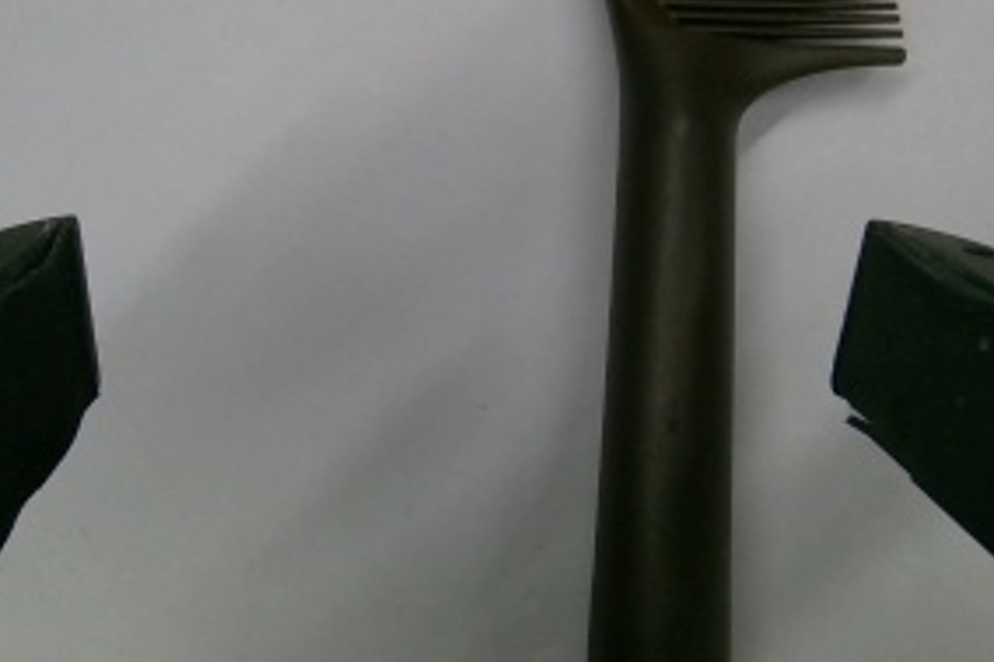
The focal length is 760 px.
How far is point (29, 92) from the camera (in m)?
0.175
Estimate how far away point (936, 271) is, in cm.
7.6
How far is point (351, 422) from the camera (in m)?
0.137
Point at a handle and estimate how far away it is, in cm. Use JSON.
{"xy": [663, 565], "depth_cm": 11.1}
